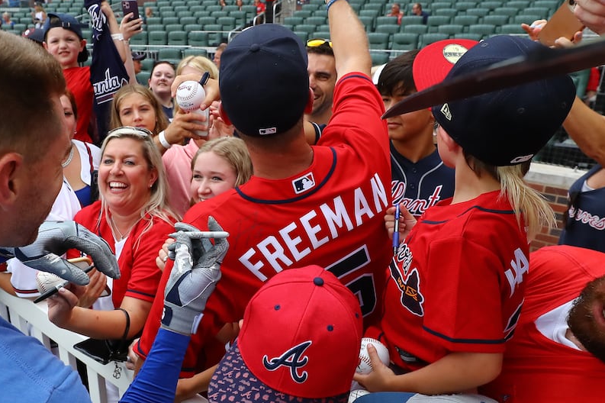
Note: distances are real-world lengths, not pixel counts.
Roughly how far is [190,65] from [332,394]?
9.36 feet

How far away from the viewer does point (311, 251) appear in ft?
5.02

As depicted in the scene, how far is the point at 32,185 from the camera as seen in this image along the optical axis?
0.93m

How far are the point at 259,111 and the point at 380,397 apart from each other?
29.5 inches

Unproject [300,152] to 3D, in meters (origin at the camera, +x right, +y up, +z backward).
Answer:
(-0.02, 0.14, -1.51)

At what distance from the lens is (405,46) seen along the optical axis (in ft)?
32.0

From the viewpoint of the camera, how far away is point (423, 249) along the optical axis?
4.34 feet

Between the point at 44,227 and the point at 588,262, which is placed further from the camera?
the point at 588,262

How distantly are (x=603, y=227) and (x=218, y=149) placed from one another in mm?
1645

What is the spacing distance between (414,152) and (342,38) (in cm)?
81

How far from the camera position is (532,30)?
1.93 metres

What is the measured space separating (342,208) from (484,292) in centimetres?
48

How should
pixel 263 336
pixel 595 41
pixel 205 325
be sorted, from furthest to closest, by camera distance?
1. pixel 205 325
2. pixel 263 336
3. pixel 595 41

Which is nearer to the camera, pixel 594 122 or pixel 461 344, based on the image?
pixel 461 344

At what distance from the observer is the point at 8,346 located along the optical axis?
85 centimetres

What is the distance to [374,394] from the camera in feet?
3.98

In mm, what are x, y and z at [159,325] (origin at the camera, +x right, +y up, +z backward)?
(-398, -342, -1400)

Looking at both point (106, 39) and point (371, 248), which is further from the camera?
point (106, 39)

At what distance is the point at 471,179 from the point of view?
1404 mm

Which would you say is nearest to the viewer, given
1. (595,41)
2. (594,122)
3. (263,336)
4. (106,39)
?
(595,41)

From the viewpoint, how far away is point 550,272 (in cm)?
160

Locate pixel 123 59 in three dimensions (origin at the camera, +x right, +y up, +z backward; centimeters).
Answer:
(-126, 100, -356)

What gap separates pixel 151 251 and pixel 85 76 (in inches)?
98.0
